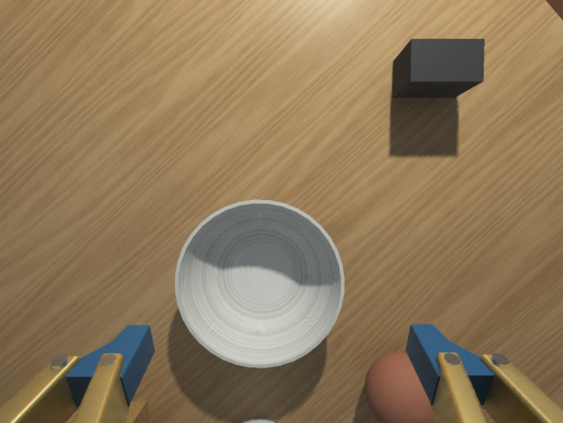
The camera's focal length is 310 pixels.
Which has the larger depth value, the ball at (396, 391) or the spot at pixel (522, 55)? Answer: The spot at pixel (522, 55)
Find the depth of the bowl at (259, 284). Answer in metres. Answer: 0.302 metres
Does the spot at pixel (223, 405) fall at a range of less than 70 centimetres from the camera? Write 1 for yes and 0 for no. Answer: 1
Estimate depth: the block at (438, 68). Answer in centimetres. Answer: 25.5 centimetres
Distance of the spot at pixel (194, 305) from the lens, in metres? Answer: 0.276 metres
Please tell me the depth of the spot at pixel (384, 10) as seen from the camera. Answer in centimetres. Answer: 29.4 centimetres
